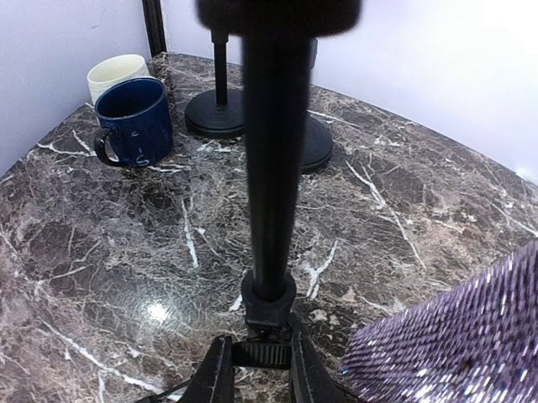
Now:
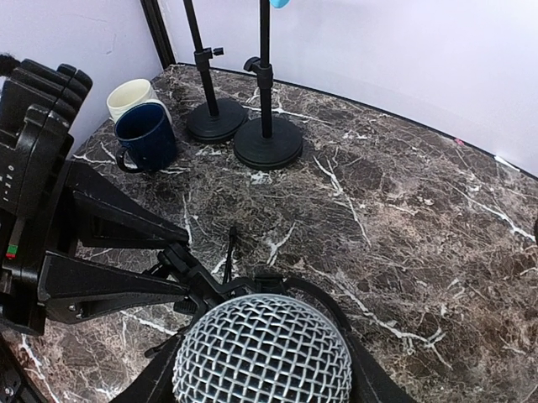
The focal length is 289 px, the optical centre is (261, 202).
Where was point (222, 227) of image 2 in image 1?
[240, 246]
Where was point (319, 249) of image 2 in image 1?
[369, 275]
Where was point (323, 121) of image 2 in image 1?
[349, 123]
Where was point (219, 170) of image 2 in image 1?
[230, 170]
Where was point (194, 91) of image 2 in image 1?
[192, 80]
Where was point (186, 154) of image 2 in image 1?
[184, 149]
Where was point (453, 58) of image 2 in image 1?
[490, 66]
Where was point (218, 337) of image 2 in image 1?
moved
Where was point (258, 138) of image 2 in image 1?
hidden
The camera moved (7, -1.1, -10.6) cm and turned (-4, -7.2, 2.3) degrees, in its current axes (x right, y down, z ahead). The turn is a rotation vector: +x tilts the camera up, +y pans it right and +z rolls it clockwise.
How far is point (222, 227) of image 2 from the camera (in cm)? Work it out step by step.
In image 1: (240, 246)
Lens distortion: small
Corrected for the turn = (240, 246) rotated by (4, 7.2, -2.3) degrees = (278, 226)
Shift in x = 278 - 222 = 56 px
Pixels from centre = 278 - 261 = 17 px
Depth = (focal length * move right - pixels from centre * move ahead) / shift = (289 * 7 - 17 * (-10.6)) / 56 = (2023 - (-180.2)) / 56 = 2203.2 / 56 = 39.3 cm
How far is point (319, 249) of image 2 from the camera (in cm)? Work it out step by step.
In image 1: (369, 275)
Lens distortion: too large to triangulate
Depth by eye: about 36.2 cm
